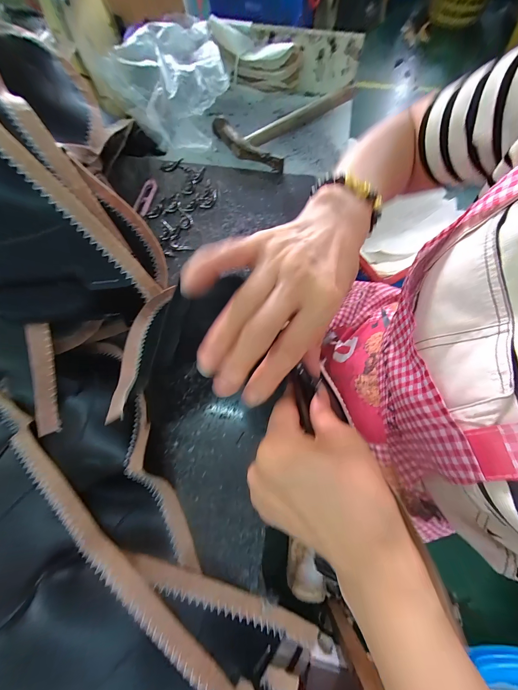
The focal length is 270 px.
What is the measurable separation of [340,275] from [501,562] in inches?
11.69

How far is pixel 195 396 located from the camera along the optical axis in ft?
1.02

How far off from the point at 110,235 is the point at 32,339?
0.12 metres

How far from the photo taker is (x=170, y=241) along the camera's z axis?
1.263ft

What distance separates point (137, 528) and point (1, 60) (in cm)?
48.8

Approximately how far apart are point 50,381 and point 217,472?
18.4 cm

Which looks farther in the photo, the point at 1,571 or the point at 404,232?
the point at 404,232

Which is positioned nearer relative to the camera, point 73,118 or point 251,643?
point 251,643

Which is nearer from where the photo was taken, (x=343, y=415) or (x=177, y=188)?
(x=343, y=415)

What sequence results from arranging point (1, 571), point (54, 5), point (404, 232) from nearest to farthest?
point (1, 571) → point (54, 5) → point (404, 232)

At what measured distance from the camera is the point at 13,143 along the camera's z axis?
20.6 centimetres

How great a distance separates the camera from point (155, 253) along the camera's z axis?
31.3 cm

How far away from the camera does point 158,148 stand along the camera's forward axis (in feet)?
1.53

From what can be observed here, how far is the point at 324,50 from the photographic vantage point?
511mm

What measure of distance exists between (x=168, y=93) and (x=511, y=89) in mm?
411

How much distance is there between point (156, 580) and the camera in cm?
23.0

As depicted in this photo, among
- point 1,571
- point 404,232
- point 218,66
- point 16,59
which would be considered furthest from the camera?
point 404,232

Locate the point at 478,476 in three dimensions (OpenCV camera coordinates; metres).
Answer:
(0.139, 0.083, 0.171)

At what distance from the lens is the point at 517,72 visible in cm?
20.0

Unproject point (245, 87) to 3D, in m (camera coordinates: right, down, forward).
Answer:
(-0.024, -0.473, 0.498)

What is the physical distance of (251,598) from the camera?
0.24 meters

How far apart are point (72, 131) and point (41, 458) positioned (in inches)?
14.66

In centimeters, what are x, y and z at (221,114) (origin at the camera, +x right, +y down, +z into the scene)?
(-6.4, -39.4, 46.5)
